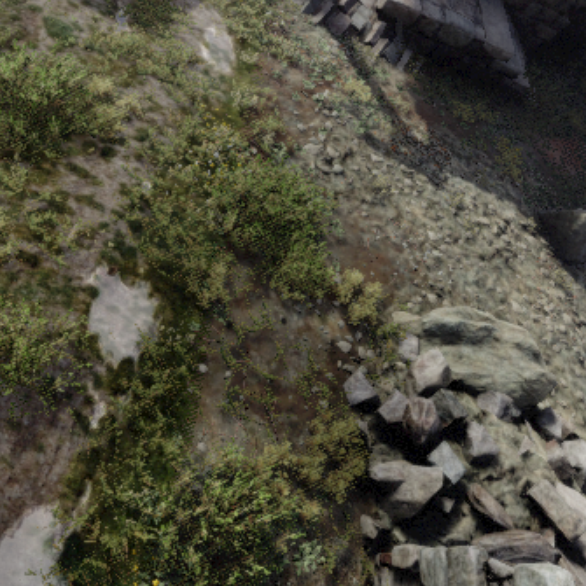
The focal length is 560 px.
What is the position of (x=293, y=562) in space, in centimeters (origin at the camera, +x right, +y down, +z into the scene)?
(-3, 269, 622)

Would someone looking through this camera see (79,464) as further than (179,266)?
No

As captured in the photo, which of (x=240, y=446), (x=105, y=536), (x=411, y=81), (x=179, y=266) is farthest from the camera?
(x=411, y=81)

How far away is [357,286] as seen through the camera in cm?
844

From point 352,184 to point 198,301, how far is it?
12.7 feet

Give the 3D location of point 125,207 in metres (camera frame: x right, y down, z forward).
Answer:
(-2.14, -1.11, 6.89)

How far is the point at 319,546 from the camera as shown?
6362 mm

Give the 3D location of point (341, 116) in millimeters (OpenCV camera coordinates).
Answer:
(910, -3371, 10255)

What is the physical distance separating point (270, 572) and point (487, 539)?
258 cm

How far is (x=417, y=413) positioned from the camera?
7.08m

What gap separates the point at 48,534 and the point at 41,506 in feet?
0.79

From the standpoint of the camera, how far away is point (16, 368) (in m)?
5.65

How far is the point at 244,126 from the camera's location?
29.5ft

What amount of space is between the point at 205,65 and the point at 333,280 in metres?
4.38

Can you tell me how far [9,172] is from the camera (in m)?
6.61

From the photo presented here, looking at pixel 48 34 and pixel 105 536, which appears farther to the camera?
pixel 48 34

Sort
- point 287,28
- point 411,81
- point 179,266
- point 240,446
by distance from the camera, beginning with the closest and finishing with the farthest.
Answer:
point 240,446 < point 179,266 < point 287,28 < point 411,81

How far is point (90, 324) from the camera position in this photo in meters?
6.18

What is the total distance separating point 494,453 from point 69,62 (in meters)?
7.86

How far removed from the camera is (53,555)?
515 cm

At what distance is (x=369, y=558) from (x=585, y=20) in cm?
1597

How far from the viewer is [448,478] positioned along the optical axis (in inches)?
272

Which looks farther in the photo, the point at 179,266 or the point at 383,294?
the point at 383,294
